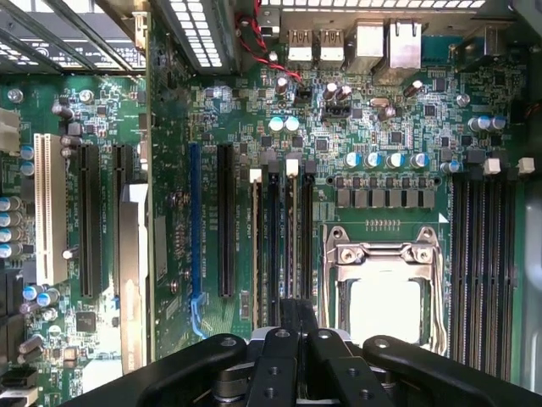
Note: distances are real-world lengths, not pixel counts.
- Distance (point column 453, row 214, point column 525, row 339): 0.091 metres
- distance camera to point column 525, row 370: 0.207 metres
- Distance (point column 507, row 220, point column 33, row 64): 0.295 metres
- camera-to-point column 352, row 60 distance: 0.183 metres
